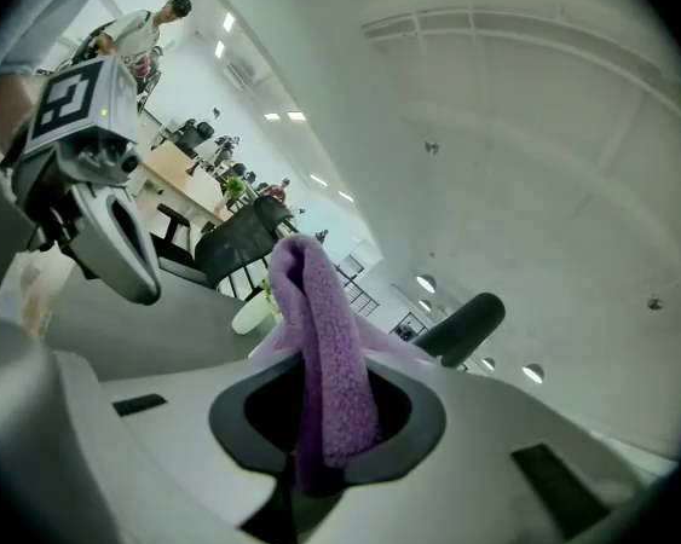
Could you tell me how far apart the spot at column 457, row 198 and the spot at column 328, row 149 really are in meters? 2.22 m.
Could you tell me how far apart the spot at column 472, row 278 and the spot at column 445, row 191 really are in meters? 2.42 m.
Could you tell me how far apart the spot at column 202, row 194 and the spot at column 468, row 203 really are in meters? 3.47 m.
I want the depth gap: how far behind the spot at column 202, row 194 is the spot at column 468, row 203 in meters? 1.35 m.
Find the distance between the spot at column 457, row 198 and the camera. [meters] 2.56 m.
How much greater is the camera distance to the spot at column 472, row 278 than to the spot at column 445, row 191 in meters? 1.26 m.
